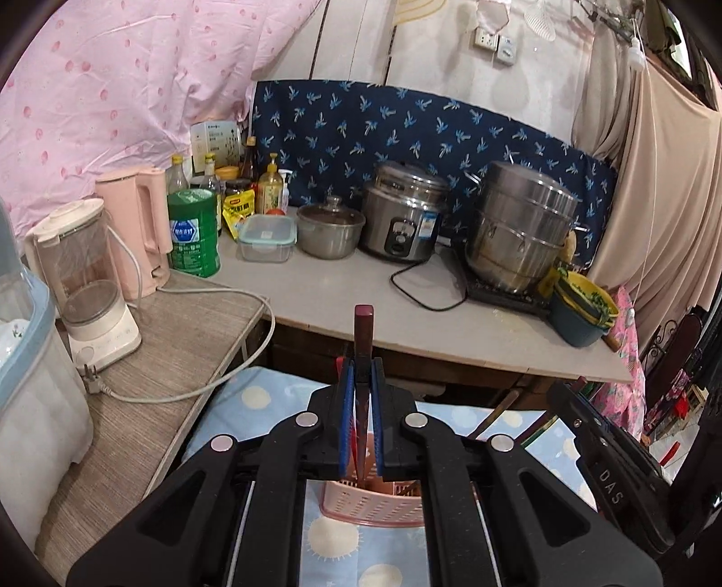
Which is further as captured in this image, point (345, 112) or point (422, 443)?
point (345, 112)

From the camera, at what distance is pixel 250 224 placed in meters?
0.697

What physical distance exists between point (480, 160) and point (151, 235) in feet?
3.227

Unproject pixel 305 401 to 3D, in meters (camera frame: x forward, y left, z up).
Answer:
(0.418, 0.089, -0.173)

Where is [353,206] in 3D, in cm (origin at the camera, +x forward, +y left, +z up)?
(102.3, 3.0, 32.9)

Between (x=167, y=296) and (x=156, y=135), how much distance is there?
416mm

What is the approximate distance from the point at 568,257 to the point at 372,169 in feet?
2.451

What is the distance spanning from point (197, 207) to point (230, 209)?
27.6cm

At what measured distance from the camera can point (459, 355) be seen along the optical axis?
1.720ft

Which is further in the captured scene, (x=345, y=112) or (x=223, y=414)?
(x=345, y=112)

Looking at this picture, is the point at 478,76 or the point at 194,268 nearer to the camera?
the point at 194,268

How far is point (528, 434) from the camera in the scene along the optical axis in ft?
0.755

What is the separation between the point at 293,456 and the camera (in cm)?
6.1

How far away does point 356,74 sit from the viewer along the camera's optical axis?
813 millimetres

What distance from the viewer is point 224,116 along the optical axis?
2.460ft

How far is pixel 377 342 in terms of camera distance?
0.522 metres

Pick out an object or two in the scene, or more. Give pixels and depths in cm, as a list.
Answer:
- pink basket (375, 504): 21.0 cm

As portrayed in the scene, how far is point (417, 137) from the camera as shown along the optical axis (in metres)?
0.829
